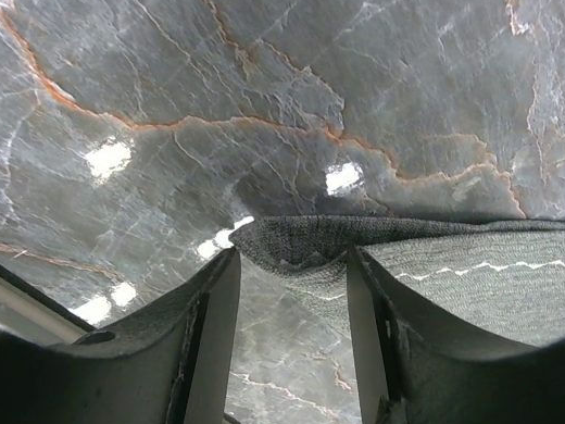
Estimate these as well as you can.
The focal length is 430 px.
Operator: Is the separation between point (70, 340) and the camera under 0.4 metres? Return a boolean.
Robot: true
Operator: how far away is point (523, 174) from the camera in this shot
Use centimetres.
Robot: 16.9 centimetres
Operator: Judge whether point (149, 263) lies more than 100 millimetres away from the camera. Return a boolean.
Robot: true
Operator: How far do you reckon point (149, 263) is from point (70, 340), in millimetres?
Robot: 56 millimetres
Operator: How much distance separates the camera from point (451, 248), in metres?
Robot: 0.183 metres
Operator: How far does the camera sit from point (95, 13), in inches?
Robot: 4.2 inches
